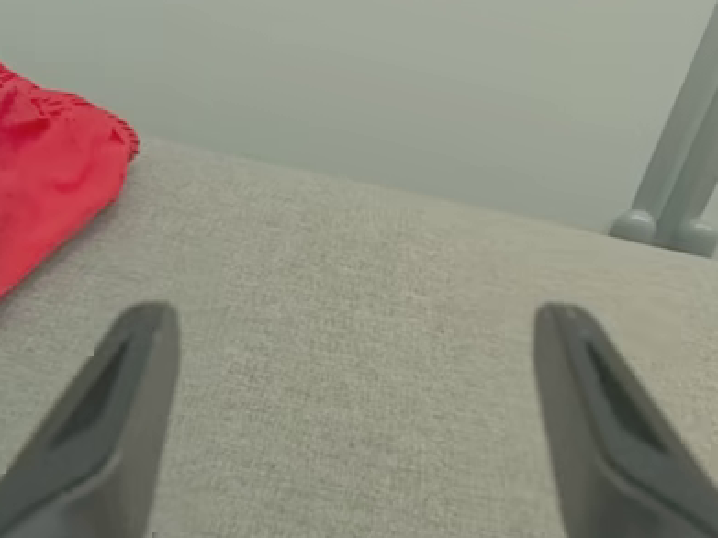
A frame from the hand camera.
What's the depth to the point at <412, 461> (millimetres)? 300 mm
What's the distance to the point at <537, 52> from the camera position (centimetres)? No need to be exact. 71 cm
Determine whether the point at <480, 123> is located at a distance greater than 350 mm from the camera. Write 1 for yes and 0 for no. 1
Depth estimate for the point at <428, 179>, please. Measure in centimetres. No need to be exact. 76 cm
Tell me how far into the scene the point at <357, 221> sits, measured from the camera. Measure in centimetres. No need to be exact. 43 cm
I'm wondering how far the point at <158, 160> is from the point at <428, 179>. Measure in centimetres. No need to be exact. 37 cm
